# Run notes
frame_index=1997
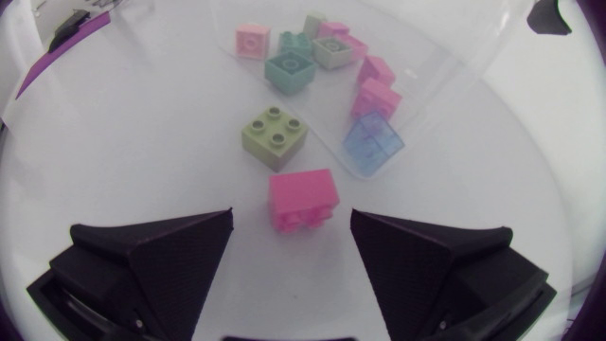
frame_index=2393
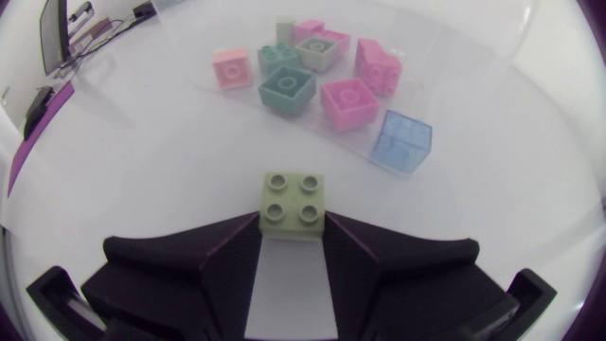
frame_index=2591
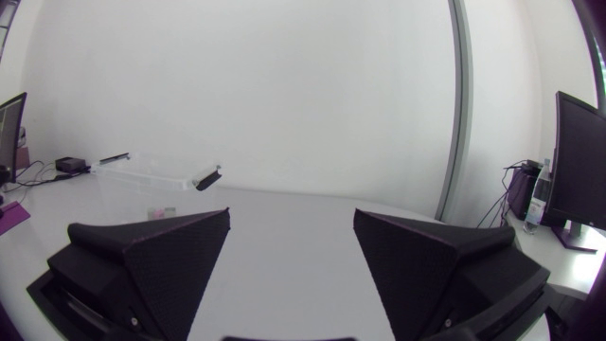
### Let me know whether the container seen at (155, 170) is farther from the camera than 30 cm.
Yes.

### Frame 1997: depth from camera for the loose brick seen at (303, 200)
Maybe 10.0 cm.

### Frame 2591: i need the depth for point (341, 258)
Maybe 42.0 cm.

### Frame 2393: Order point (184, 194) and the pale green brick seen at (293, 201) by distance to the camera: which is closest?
I'd say the pale green brick seen at (293, 201).

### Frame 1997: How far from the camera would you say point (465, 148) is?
It's about 18.6 cm away.

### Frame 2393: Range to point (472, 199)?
Approximately 11.6 cm.

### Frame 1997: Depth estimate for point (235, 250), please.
Depth: 11.0 cm.

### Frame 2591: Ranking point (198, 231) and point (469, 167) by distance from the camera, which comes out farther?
Point (469, 167).

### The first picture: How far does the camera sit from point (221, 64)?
19.9 cm or so.

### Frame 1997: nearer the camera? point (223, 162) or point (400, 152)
Point (223, 162), by the look of it.

